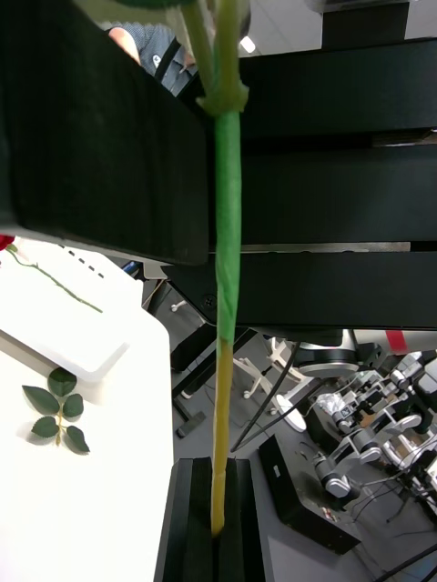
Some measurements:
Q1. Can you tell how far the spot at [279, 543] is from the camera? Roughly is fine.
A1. 2.0 m

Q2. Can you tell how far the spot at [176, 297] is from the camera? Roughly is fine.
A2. 3.8 m

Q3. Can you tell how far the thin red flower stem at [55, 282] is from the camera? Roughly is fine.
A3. 0.7 m

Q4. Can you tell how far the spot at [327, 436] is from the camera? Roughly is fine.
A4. 3.6 m

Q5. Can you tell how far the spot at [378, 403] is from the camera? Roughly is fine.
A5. 2.7 m

